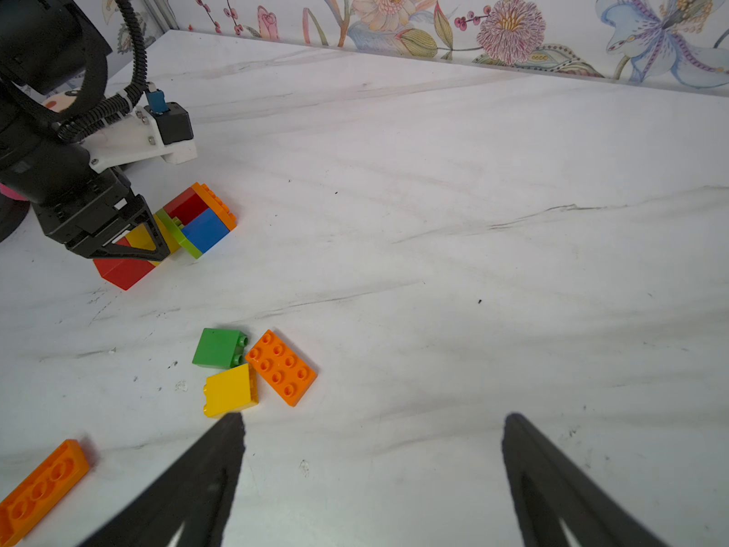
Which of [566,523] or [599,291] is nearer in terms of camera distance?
[566,523]

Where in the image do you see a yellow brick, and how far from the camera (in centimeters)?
[231, 390], 27.1 centimeters

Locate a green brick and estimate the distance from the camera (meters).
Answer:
(218, 347), 0.291 meters

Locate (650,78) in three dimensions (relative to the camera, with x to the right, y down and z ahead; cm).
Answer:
(40.1, -25.5, 40.8)

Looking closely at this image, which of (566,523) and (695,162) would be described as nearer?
(566,523)

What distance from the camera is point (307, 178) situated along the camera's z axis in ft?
1.303

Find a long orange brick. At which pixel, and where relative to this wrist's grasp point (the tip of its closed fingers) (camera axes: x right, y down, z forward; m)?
(39, 491), offset (-0.271, 0.120, 0.168)

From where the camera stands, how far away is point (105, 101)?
0.236 m

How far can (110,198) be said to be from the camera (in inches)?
10.39

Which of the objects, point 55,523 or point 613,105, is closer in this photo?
point 55,523

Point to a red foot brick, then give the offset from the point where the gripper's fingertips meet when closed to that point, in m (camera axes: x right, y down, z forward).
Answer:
[122,274], offset (-0.267, -0.047, 0.244)

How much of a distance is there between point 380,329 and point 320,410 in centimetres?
8.4

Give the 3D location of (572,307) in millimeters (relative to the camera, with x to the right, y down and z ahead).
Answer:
(191, 29, 277)

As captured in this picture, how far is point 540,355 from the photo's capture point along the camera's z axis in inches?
10.34

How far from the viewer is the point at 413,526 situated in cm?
22.4

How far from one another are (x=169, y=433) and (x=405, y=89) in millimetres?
492

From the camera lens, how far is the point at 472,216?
0.337 meters

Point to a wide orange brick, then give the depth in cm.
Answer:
(282, 367), 28.0 cm

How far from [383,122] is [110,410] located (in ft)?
1.428

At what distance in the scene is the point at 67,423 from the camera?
294mm

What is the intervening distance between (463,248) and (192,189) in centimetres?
32.0

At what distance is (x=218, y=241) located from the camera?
1.207 feet
